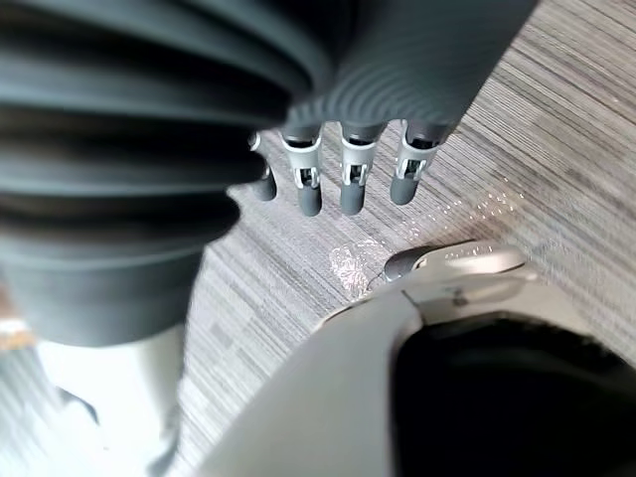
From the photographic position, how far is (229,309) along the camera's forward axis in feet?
2.303

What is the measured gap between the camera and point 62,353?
0.297 feet

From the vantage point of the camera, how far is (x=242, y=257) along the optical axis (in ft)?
2.257

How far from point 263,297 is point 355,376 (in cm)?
56.6

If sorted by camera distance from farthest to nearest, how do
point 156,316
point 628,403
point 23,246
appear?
point 628,403 → point 156,316 → point 23,246

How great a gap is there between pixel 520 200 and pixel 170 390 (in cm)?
57.8

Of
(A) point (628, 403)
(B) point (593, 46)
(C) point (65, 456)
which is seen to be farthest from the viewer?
(C) point (65, 456)

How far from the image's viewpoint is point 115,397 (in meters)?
0.106

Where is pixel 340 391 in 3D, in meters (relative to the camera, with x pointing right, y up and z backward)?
(0.012, -0.053, -0.115)

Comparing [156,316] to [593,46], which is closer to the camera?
[156,316]

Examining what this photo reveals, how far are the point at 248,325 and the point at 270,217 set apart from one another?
254mm

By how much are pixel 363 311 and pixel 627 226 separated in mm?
553

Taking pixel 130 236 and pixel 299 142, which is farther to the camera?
pixel 299 142

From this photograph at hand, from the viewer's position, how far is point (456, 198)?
534 millimetres

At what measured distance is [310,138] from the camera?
0.140 metres

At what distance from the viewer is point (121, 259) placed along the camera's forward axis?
0.071m

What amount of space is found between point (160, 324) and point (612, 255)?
649mm

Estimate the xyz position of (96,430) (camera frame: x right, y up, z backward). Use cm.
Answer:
(-8.2, -7.0, -11.5)

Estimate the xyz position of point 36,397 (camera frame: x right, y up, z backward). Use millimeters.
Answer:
(-807, -431, -872)

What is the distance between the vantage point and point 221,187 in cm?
6.6

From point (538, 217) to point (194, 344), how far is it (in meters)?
0.761

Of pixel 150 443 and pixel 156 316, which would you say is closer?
pixel 156 316

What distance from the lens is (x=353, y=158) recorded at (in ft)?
0.507
